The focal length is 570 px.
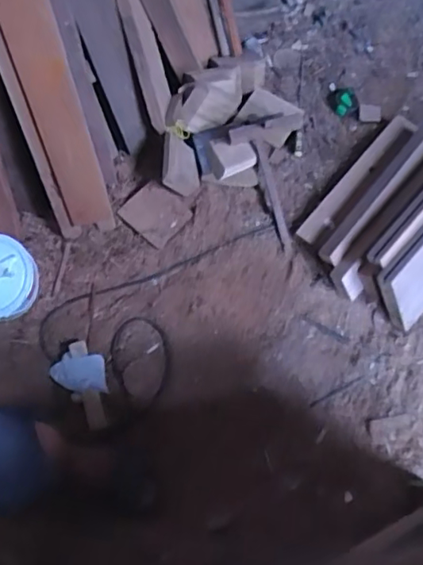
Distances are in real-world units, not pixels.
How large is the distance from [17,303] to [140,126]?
1.859 ft

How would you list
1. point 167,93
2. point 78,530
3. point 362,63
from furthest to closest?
point 362,63, point 167,93, point 78,530

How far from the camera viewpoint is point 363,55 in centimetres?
158.8

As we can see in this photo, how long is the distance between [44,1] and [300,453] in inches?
43.24

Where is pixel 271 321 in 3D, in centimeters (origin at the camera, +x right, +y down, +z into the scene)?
(14.4, 9.2, 142.8)

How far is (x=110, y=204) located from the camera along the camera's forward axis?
4.625 feet

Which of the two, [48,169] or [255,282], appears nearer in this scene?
[48,169]

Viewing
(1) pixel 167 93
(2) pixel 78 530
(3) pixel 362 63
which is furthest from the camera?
(3) pixel 362 63

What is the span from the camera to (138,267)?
140.3 cm

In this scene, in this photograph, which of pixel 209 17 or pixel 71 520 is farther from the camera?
pixel 209 17

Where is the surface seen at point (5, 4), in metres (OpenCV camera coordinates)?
(-0.385, -0.520, 0.986)

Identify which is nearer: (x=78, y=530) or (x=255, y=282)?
(x=78, y=530)

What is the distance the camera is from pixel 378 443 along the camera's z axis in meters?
1.33

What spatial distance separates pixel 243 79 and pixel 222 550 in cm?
110.6

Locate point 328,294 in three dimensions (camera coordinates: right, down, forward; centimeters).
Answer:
(28.1, 2.6, 142.5)

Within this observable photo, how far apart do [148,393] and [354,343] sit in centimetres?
50.2

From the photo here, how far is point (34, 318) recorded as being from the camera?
53.47 inches

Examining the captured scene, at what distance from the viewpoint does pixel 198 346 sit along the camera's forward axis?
4.616 ft

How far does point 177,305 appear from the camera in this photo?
1411mm

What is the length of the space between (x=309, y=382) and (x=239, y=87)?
0.75m

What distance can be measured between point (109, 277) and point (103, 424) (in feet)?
1.13

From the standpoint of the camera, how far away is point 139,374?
1.37 meters

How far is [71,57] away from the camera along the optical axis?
1.16 meters
